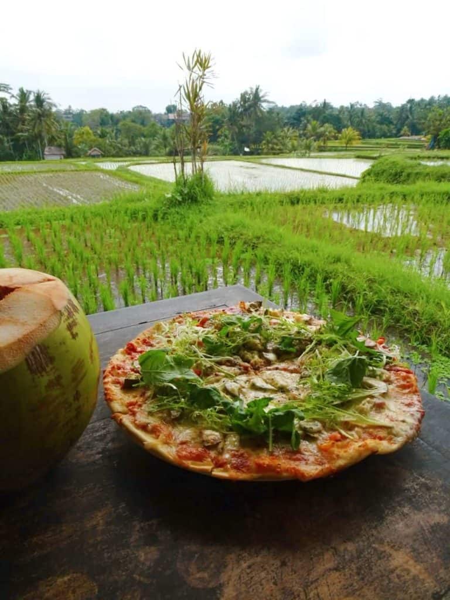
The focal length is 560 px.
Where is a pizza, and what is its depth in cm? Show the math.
Location: (262, 393)
Opposite edges: (104, 383), (420, 402)
Span in pixels = √((420 − 104)² + (402 − 383)²) = 317 px
Real span ≈ 28.0 cm
Distance from the camera = focal length × real span / span in pixels = 560 × 28.0 / 317 = 49.5 cm
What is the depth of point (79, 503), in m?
0.428
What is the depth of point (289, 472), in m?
0.413
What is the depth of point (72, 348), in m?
0.417
